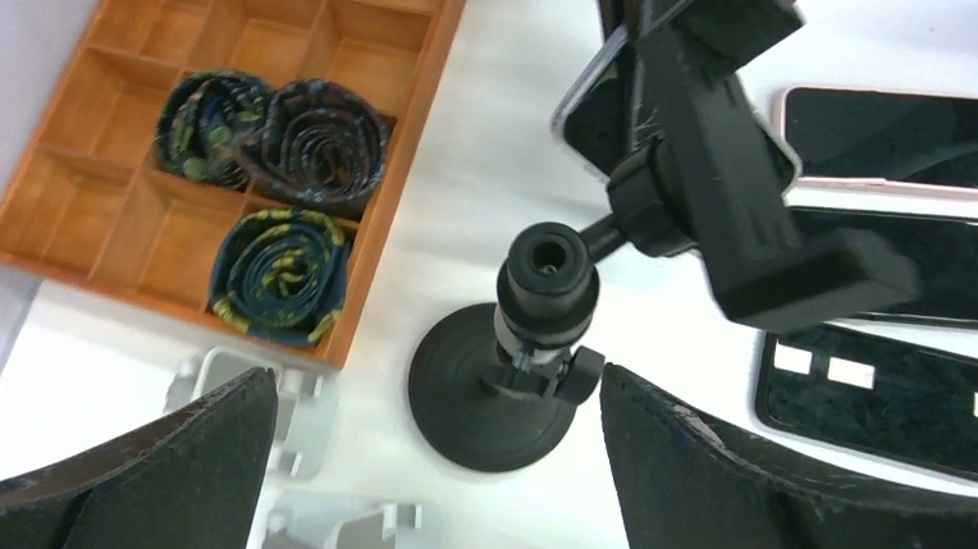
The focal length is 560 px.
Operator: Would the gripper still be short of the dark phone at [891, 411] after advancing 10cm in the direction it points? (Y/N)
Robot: N
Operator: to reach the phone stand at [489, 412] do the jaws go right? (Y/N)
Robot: Y
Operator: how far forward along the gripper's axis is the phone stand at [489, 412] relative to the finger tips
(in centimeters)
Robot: around 9.4cm
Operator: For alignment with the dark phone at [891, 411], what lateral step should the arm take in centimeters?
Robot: right: 28.3cm
